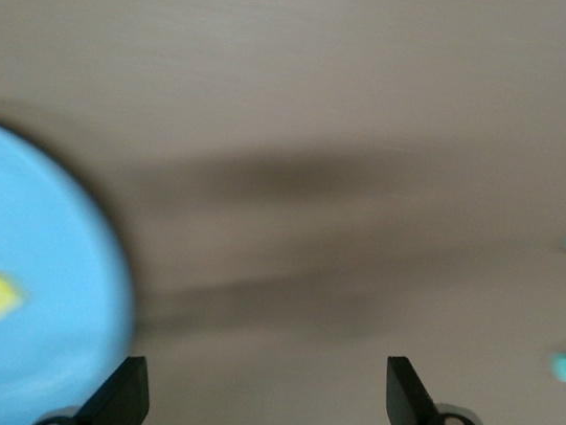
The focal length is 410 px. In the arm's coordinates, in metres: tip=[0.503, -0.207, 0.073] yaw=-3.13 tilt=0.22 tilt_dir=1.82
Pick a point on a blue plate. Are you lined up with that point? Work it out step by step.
Blue plate: at (45, 296)
Where the gripper would land: (269, 276)
Gap right in the image ≈ -0.127 m
Gap up in the image ≈ -0.004 m
Image right, in the arm's axes = (cos(yaw), sin(yaw)) = (cos(-3.13), sin(-3.13)) = (-1.000, -0.012)
Image up, in the arm's axes = (-sin(yaw), cos(yaw)) = (0.012, -1.000)
Move = gap right · image right + gap up · image up = -0.127 · (-1.000, -0.012) + (-0.004) · (0.012, -1.000) = (0.127, 0.006) m
Goal = tip + move = (0.503, -0.207) + (0.127, 0.006) = (0.630, -0.201) m
Distance to move = √(0.127² + 0.006²) = 0.127 m
Lined up (within 0.02 m)? 0.127 ≥ 0.02, so no
